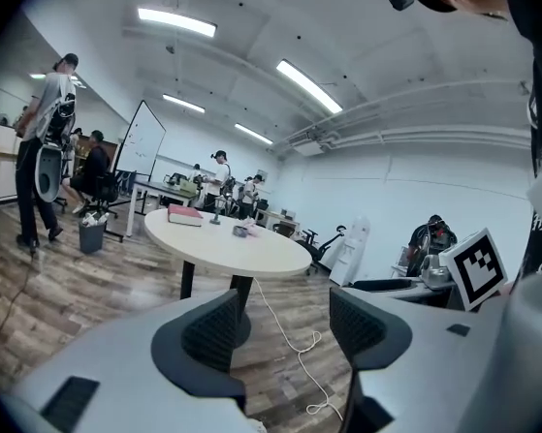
Query: What's the depth of the spot at pixel 263,222 in this frame?
Result: Roughly 17.1ft.
Query: When you look at this picture and think about how far things are from the camera, which would you say is nearer, the spot at pixel 277,293 or the spot at pixel 162,220?
Result: The spot at pixel 162,220.
Query: How far is the spot at pixel 352,133 from where the picture was taken?
Result: Roughly 9.8ft.
Query: How far into the scene is the spot at pixel 366,159, counting from the camera?
Result: Roughly 9.2ft.
Query: Could you estimate how far the spot at pixel 403,244 is from the camera?
Result: Roughly 6.0ft.
Query: Find the depth of the spot at pixel 239,86.
Result: Roughly 9.8ft.
